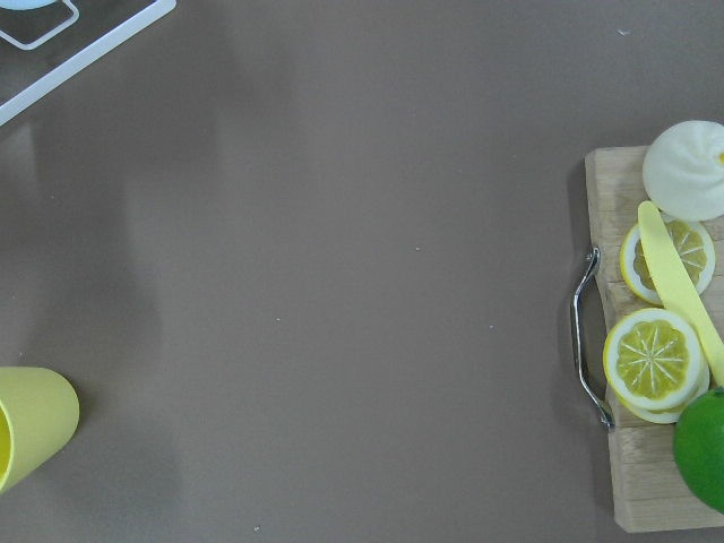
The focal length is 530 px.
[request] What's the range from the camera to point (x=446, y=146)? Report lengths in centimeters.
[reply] About 34.4 centimeters
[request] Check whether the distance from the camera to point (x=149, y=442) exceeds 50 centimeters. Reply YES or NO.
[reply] NO
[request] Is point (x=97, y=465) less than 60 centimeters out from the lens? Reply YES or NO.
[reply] YES
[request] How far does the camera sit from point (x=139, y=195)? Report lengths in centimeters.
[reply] About 34.3 centimeters
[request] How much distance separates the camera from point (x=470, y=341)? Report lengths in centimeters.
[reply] About 33.8 centimeters
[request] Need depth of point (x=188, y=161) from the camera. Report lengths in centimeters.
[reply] About 34.4 centimeters
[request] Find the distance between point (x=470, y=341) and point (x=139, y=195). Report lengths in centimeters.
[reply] About 23.4 centimeters
